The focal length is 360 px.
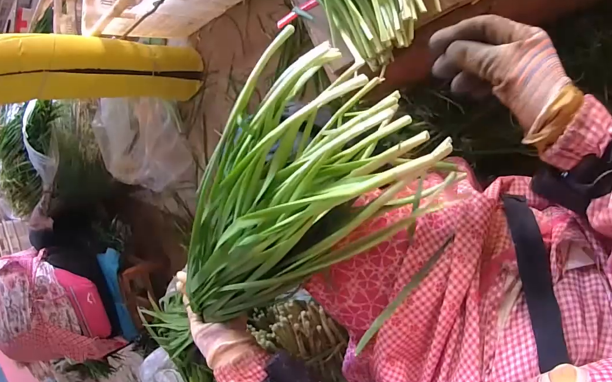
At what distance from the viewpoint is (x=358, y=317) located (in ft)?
1.16

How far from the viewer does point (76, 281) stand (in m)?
0.96

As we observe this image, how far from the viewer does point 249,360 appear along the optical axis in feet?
1.17

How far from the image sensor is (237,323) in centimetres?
39.6

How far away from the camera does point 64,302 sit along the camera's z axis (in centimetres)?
92.3

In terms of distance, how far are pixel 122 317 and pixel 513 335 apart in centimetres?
123.3

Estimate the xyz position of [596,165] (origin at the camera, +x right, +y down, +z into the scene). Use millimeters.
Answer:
(201, -13, 192)

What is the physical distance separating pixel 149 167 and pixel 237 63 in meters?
0.43

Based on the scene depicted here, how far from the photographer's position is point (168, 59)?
899 millimetres

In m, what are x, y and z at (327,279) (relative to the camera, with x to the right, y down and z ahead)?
(0.019, 0.087, 0.348)

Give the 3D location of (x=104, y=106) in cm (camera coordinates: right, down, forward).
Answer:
(-63.6, -23.5, 97.2)

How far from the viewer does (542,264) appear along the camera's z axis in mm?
273

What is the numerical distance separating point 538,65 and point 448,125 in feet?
1.19

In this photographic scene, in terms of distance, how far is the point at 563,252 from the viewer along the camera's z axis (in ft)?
0.86

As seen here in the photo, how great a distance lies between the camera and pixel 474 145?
53.1 centimetres
